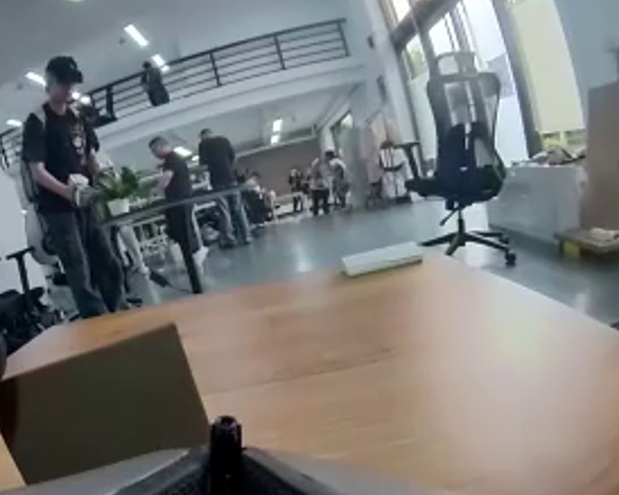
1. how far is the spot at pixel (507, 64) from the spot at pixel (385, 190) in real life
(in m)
approx. 2.45 meters
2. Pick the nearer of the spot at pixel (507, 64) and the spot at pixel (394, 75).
the spot at pixel (507, 64)
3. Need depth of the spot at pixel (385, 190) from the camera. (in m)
approx. 5.27 meters
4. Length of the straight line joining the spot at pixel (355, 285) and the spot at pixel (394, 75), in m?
approx. 5.42 meters
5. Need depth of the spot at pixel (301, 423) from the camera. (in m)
approx. 0.30 meters
